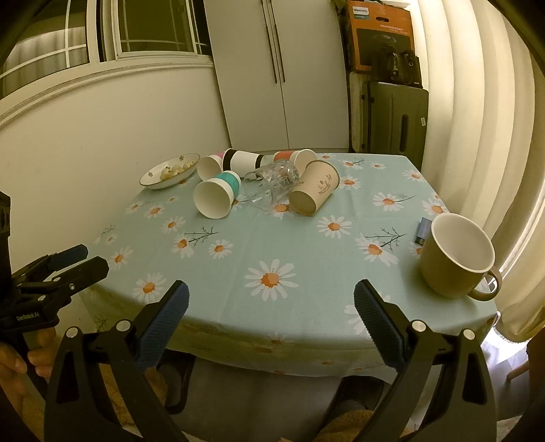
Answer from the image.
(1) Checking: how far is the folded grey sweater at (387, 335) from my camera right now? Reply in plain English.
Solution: I'd need a view that shows the folded grey sweater, and this one doesn't.
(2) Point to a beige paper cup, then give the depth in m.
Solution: (314, 191), 0.316 meters
